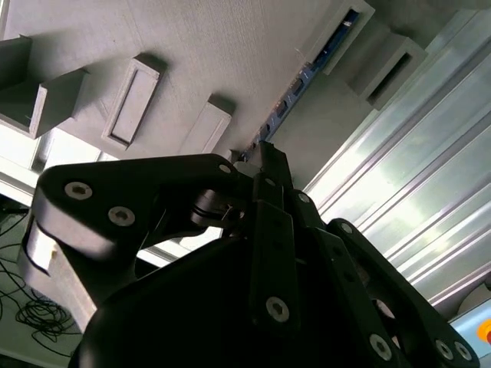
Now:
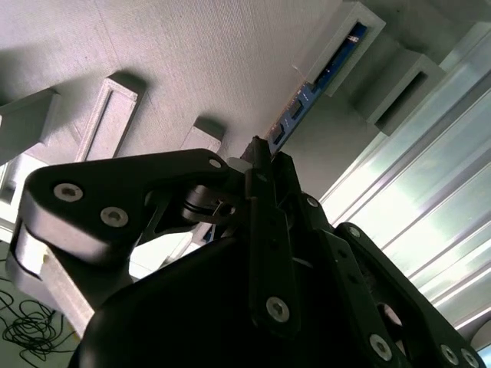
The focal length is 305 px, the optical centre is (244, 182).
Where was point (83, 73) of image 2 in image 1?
[111, 54]
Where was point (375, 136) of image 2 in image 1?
[369, 113]
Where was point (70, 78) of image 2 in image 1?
[100, 59]
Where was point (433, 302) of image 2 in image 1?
[423, 271]
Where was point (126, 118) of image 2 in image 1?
[149, 95]
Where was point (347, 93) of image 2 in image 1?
[343, 74]
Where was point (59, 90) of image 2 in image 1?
[89, 70]
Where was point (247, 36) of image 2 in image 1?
[255, 22]
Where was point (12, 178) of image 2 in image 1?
[43, 151]
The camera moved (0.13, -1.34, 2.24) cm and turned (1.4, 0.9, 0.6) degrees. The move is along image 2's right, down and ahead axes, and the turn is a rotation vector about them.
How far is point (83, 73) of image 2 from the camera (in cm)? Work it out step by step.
In image 1: (111, 54)
Lens distortion: small
Without the rotation = (111, 54) rotated by (-1.4, -0.9, -0.6) degrees = (105, 63)
Parallax in x = 105 - 83 = 22 px
Pixels from centre = 105 - 244 = -139 px
Depth = (focal length * move right - pixels from centre * move ahead) / parallax = (305 * 0.13 - (-139) * 2.24) / 22 = (39.65 - (-311.36)) / 22 = 351.01 / 22 = 16.0 cm
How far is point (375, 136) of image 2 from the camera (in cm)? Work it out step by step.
In image 1: (369, 113)
Lens distortion: small
Without the rotation = (369, 113) rotated by (-1.4, -0.9, -0.6) degrees = (362, 120)
Parallax in y = 120 - 136 = -16 px
Pixels from centre = 120 - 182 = -62 px
Depth = (focal length * move down - pixels from centre * move ahead) / parallax = (305 * (-1.34) - (-62) * 2.24) / (-16) = (-408.7 - (-138.88)) / (-16) = -269.82 / (-16) = 16.9 cm
